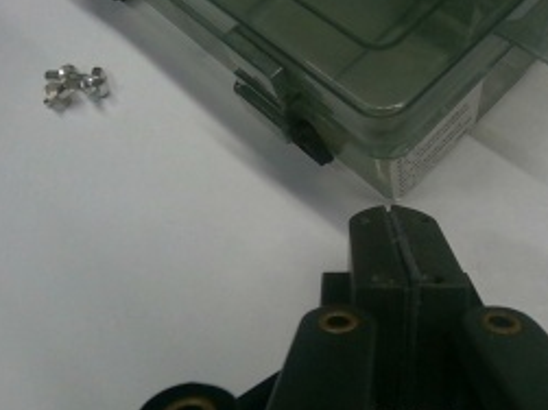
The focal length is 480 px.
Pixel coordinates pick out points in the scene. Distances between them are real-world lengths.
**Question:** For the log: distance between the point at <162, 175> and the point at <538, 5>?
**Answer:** 4.8 inches

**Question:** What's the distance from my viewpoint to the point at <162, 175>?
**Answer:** 6.5 inches

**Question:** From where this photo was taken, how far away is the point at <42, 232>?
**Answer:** 6.7 inches

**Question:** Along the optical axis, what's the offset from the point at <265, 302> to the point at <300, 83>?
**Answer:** -1.0 inches

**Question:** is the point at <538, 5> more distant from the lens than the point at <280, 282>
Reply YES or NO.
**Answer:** NO

